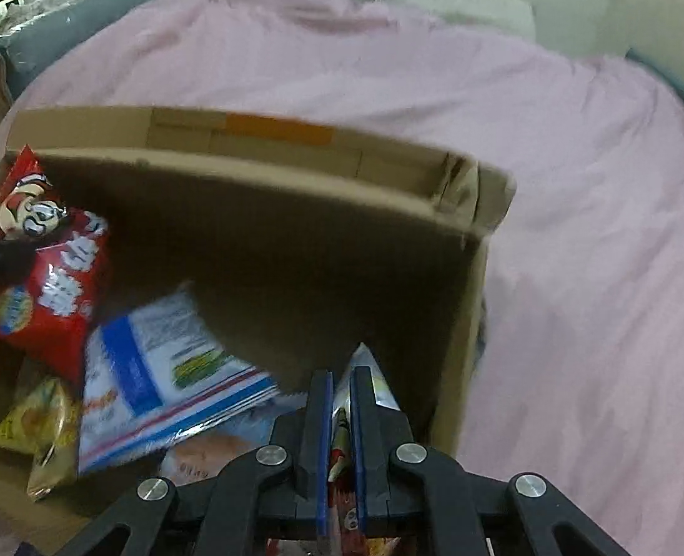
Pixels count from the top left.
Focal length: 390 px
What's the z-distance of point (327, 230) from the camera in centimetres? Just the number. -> 17.2
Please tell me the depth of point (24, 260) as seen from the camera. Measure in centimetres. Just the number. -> 13.8
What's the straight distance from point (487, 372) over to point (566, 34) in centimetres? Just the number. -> 163.8
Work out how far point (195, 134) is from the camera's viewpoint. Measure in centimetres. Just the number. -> 31.8
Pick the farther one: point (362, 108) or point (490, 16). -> point (490, 16)
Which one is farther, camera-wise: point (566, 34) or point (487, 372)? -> point (566, 34)
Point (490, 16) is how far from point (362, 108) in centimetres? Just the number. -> 101.5
